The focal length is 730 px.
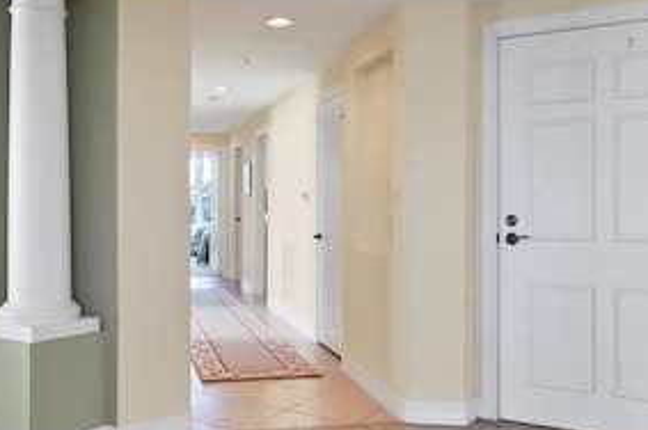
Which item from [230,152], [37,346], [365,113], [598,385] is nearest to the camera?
[37,346]

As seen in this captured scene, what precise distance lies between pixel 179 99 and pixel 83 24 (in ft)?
1.94

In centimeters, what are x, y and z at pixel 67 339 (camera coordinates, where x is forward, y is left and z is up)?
(331, 119, -58)

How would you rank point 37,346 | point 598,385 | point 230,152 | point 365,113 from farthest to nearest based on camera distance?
point 230,152 > point 365,113 > point 598,385 > point 37,346

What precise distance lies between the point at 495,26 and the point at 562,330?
5.49ft

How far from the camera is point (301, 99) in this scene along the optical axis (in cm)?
687

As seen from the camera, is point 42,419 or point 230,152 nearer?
point 42,419

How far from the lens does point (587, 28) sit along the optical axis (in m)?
3.84

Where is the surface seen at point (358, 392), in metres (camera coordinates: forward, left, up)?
(4.69, -0.21, -1.13)

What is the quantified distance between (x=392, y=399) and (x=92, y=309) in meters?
1.79

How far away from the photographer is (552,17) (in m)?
3.92

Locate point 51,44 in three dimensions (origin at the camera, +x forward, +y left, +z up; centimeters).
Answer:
(331, 127, 80)

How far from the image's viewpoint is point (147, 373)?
3.58 metres

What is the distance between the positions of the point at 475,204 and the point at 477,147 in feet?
1.03

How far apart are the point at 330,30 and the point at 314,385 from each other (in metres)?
2.32

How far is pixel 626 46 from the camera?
375 centimetres

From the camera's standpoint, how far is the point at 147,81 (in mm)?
3541

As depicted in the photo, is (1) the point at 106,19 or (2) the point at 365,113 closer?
(1) the point at 106,19

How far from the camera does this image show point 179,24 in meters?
3.65

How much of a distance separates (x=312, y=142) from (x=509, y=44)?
2.68 meters

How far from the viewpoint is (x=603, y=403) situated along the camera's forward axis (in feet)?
12.7

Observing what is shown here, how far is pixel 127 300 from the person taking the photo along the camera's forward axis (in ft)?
11.5

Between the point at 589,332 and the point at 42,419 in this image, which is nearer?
the point at 42,419
